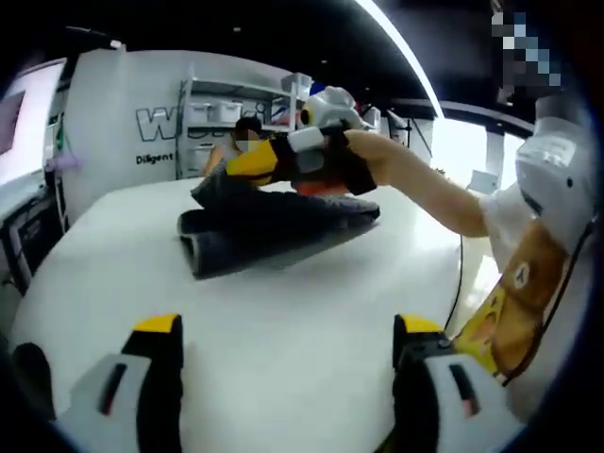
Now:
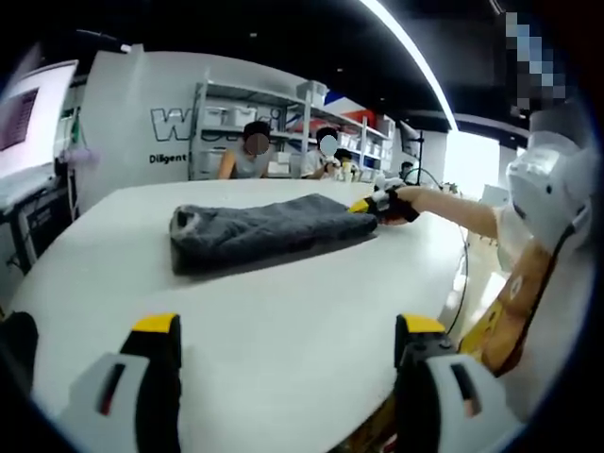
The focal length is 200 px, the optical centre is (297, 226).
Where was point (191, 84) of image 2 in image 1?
[175, 82]
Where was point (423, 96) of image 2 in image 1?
[409, 86]
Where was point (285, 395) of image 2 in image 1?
[336, 386]
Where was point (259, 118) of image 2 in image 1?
[244, 112]
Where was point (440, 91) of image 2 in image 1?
[426, 80]
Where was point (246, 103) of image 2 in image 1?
[231, 98]
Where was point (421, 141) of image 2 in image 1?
[408, 129]
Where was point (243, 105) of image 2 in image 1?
[228, 100]
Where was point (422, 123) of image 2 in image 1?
[408, 111]
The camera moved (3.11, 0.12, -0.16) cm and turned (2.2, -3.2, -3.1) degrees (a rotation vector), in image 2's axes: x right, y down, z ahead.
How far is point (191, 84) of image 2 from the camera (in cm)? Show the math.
In image 1: (175, 82)
Lens distortion: too large to triangulate
Depth ≈ 209.7 cm
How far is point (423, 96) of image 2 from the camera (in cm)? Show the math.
In image 1: (409, 86)
Lens distortion: too large to triangulate
Depth ≈ 351.1 cm
